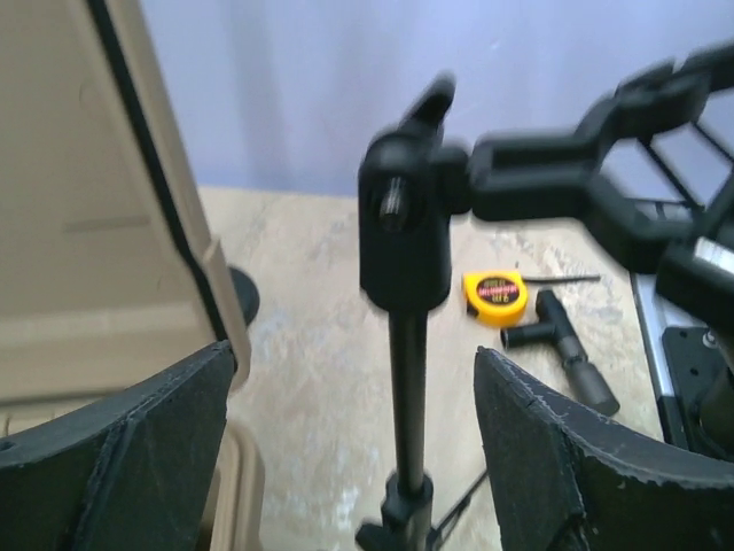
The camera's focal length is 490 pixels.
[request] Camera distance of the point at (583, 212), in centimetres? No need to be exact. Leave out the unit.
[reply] 8
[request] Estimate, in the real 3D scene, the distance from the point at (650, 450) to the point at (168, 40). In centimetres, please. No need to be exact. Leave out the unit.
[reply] 63
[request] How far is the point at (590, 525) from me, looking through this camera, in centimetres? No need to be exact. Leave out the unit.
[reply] 7
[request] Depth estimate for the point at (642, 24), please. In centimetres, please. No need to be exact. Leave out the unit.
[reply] 46
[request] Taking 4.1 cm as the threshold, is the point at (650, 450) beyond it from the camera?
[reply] Yes.
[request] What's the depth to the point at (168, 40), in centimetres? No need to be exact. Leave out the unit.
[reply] 57
